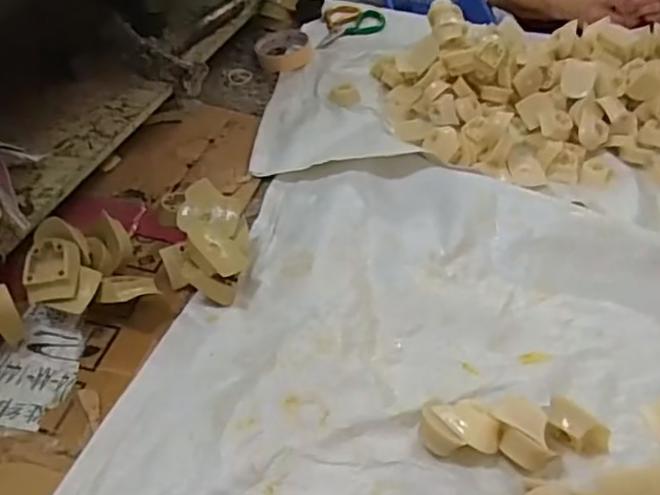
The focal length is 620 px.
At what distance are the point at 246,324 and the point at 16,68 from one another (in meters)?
0.409

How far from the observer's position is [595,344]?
543mm

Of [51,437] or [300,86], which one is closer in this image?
[51,437]

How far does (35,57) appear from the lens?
2.274 ft

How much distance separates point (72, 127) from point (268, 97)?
28.4 centimetres

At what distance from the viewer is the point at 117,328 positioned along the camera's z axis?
1.705ft

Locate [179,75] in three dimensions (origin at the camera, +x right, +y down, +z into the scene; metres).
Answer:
(-0.180, -0.205, 0.738)

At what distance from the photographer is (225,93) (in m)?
0.851

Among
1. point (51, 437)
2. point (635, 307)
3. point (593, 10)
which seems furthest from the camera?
point (593, 10)

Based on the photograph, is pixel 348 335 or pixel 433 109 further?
pixel 433 109

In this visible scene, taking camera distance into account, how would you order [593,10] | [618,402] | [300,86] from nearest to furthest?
[618,402] → [300,86] → [593,10]

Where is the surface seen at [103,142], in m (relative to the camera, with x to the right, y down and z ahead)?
(-0.236, -0.110, 0.644)

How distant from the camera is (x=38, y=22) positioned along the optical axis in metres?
0.690

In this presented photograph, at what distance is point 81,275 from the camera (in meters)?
0.503

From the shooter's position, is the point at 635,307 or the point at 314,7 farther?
the point at 314,7

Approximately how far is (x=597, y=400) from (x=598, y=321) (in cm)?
8.9

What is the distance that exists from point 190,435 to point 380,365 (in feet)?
0.518

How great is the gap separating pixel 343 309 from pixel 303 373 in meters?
0.076

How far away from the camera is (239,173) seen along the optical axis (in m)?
0.698

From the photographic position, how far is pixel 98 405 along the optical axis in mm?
462

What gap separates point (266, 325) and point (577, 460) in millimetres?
260

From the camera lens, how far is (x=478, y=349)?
52.6cm

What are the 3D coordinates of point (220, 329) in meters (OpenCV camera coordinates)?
(-0.093, 0.070, 0.526)
